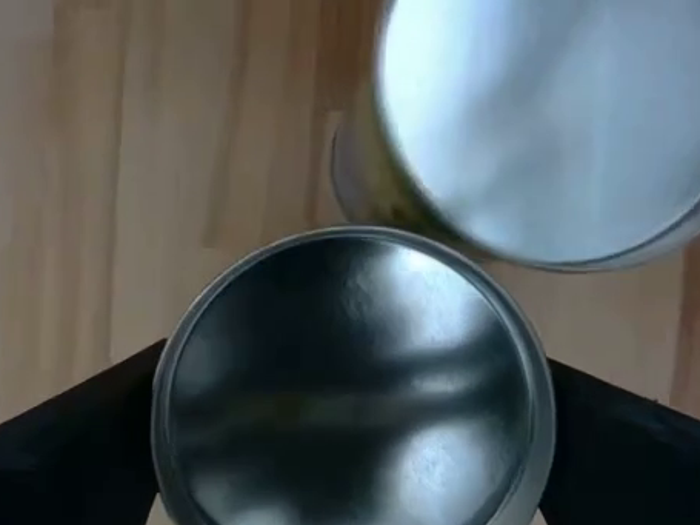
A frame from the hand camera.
how far from the can are the gripper tips right now
Reply in plain English.
Answer:
Around 1.0 in, I'd say.
